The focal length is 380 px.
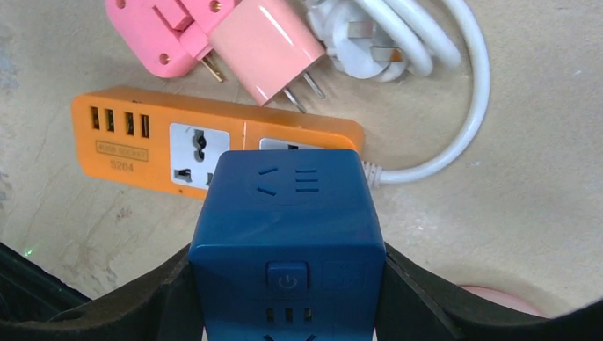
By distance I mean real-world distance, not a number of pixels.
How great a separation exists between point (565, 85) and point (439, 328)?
0.159 metres

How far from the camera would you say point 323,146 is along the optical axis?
0.591 feet

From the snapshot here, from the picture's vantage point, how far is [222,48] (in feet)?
0.598

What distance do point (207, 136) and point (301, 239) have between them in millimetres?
103

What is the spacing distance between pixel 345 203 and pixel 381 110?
0.090m

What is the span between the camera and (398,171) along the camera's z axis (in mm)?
205

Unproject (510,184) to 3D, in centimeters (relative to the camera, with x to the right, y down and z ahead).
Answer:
(10.6, 0.7, 19.5)

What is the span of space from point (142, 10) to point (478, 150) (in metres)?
0.186

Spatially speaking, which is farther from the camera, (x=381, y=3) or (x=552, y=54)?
(x=552, y=54)

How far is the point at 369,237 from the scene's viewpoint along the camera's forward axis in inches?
4.36

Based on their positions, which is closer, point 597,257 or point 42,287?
point 597,257

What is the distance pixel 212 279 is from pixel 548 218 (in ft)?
0.574

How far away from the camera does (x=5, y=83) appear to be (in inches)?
9.92

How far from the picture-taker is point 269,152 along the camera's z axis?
0.506 feet

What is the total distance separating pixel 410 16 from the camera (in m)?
0.144

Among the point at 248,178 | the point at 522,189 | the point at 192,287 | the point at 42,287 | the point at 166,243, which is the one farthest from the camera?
the point at 42,287

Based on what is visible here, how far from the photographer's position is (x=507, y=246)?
0.205 meters

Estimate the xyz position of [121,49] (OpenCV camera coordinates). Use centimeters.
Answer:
(-10.6, -7.1, 22.4)

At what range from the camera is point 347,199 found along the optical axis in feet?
0.414

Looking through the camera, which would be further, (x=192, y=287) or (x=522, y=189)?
(x=522, y=189)

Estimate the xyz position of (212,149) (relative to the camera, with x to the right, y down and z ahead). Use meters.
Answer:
(-0.046, -0.010, 0.195)

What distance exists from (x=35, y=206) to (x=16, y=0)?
5.63 inches

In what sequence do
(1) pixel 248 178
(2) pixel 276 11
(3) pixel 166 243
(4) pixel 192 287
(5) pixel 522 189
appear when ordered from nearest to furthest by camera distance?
(4) pixel 192 287, (1) pixel 248 178, (2) pixel 276 11, (5) pixel 522 189, (3) pixel 166 243
